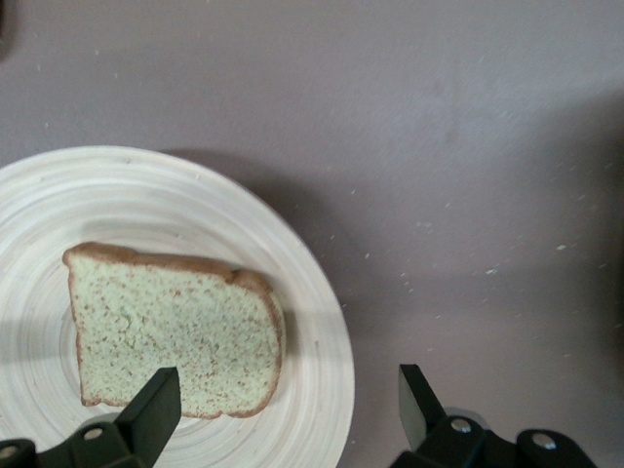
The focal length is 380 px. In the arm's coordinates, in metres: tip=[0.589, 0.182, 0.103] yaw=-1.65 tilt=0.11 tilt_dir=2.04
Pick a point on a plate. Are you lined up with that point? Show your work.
Plate: at (139, 199)
Spot straight below the gripper: (306, 313)
Error right in the image ≈ -0.101 m
Error up in the image ≈ 0.070 m
Image right, in the arm's axes = (cos(yaw), sin(yaw)) = (cos(-1.65), sin(-1.65)) = (-0.079, -0.997)
Image up, in the arm's axes = (-sin(yaw), cos(yaw)) = (0.997, -0.079)
Move = error right × image right + error up × image up = -0.101 × (-0.079, -0.997) + 0.070 × (0.997, -0.079) = (0.078, 0.095) m
New position = tip + move = (0.589, 0.182) + (0.078, 0.095) = (0.667, 0.277) m
Distance to move = √(0.078² + 0.095²) = 0.123 m
Lined up (within 0.02 m)? 0.123 ≥ 0.02, so no
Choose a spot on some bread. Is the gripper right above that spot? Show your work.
Bread: at (150, 311)
Spot straight below the gripper: (306, 313)
Error right in the image ≈ -0.099 m
Error up in the image ≈ 0.000 m
Image right, in the arm's axes = (cos(yaw), sin(yaw)) = (cos(-1.65), sin(-1.65)) = (-0.079, -0.997)
Image up, in the arm's axes = (-sin(yaw), cos(yaw)) = (0.997, -0.079)
Move = error right × image right + error up × image up = -0.099 × (-0.079, -0.997) + 0.000 × (0.997, -0.079) = (0.008, 0.099) m
New position = tip + move = (0.589, 0.182) + (0.008, 0.099) = (0.597, 0.281) m
Distance to move = √(0.008² + 0.099²) = 0.099 m
Lined up (within 0.02 m)? 0.099 ≥ 0.02, so no
